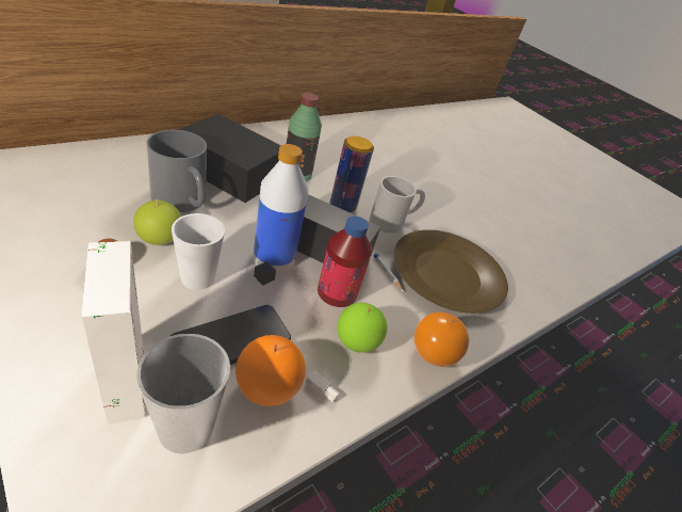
Q: How much distance separates the camera from the bottle at pixel (280, 211) in millimetres? Just the number.
A: 626
Q: How much distance separates the camera from the box at pixel (114, 328) in millimetres? Just the number.
A: 392
Q: How much distance separates the camera from the cup at pixel (181, 384) in millimetres? Just the number.
A: 493
Q: How much distance separates the camera from the mug at pixel (177, 172) in millimetres? Just the number.
A: 709
